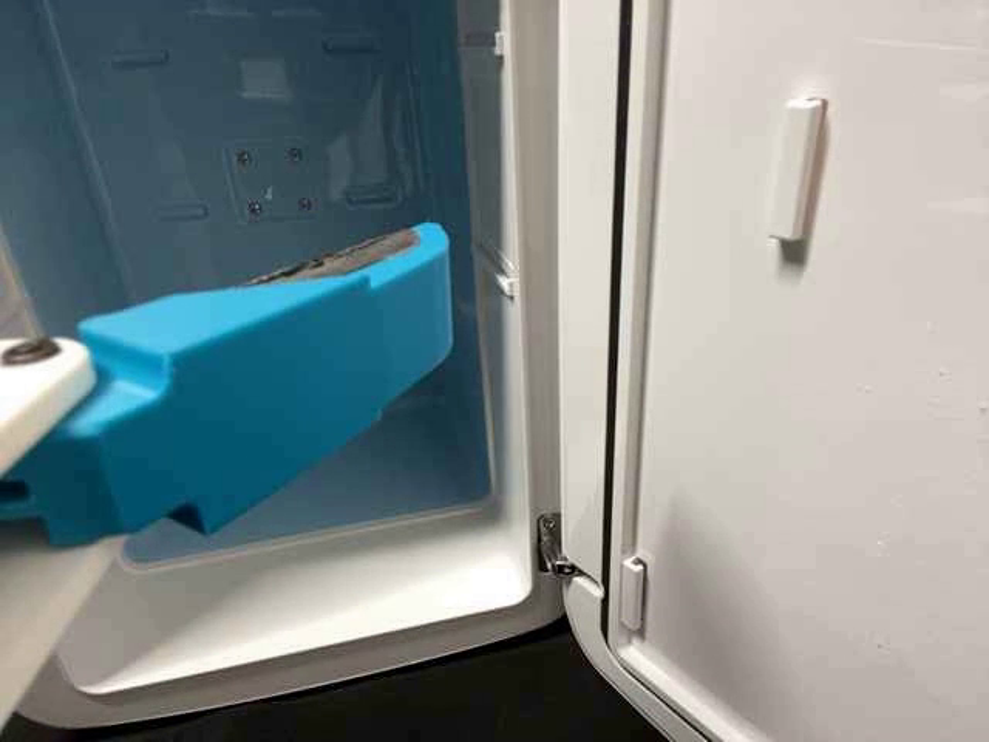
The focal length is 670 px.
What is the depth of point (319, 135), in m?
0.408
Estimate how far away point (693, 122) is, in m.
0.191
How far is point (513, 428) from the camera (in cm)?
31.5
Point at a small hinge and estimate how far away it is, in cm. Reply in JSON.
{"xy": [553, 563], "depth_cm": 31.1}
